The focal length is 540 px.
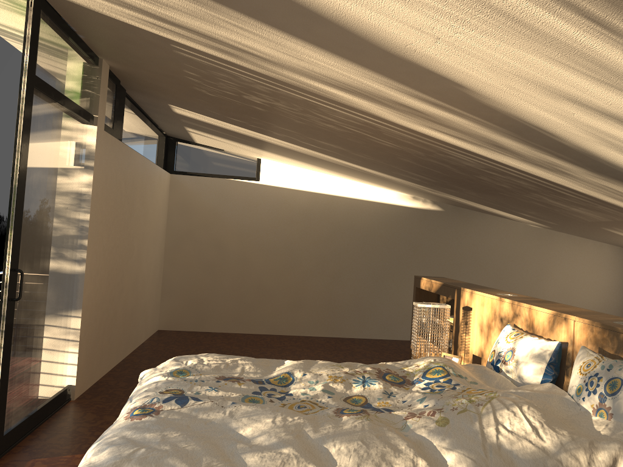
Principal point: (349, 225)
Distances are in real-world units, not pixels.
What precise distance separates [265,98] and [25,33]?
1.57 meters

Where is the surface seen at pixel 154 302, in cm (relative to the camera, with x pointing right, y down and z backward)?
(-233, 92, -644)

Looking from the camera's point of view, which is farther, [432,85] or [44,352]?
[44,352]

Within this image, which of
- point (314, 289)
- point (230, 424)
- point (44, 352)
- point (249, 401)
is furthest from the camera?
point (314, 289)

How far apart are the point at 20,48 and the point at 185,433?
12.7ft

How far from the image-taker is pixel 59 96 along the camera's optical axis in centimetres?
325

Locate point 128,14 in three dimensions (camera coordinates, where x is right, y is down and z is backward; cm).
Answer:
(-119, -114, -291)

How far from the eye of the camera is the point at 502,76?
2598 millimetres

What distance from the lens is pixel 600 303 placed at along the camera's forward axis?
7690 mm

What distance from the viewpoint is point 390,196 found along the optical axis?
23.8ft

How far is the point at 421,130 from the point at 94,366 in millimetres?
3140

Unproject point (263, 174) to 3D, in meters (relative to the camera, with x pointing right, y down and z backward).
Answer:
(-1.11, -0.67, -7.02)

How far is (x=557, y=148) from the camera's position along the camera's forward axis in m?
3.58

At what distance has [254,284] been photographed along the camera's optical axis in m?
6.97

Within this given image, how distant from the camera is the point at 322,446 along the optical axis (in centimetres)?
174

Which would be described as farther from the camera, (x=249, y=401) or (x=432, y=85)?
(x=432, y=85)

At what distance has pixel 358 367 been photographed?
2732mm

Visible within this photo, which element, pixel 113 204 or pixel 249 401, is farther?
pixel 113 204

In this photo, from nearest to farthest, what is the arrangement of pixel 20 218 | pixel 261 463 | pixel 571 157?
1. pixel 261 463
2. pixel 20 218
3. pixel 571 157

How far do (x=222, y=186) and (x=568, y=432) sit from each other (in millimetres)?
5782

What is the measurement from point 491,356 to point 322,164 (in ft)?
12.7

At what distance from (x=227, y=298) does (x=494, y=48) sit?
211 inches

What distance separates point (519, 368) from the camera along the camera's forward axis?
8.91ft
